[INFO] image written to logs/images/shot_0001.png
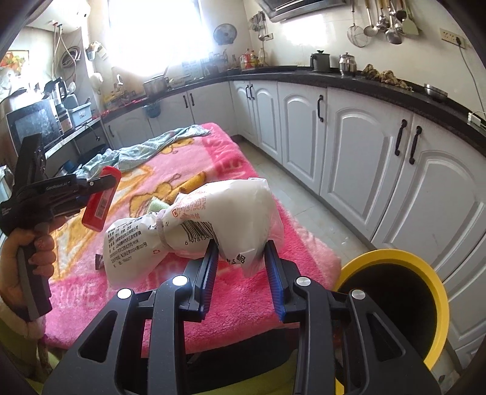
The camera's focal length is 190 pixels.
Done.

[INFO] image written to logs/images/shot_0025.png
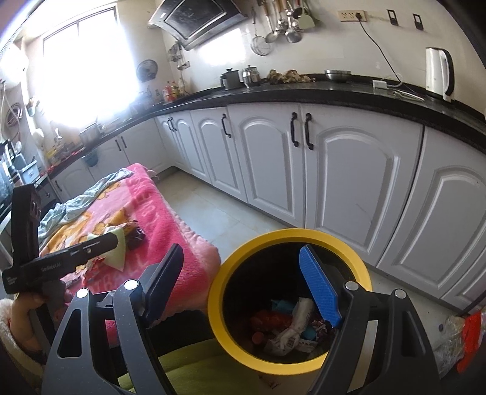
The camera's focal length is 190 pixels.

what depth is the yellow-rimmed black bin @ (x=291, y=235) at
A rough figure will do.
36 cm
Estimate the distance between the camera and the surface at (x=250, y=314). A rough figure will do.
40 cm
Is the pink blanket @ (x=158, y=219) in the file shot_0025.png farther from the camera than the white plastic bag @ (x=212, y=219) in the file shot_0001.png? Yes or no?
yes
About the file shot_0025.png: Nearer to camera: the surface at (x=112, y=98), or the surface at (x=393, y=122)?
the surface at (x=393, y=122)
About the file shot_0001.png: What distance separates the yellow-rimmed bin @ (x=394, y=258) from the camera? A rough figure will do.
24 cm
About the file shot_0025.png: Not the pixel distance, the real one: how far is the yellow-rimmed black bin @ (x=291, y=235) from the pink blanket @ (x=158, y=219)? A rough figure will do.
30 cm
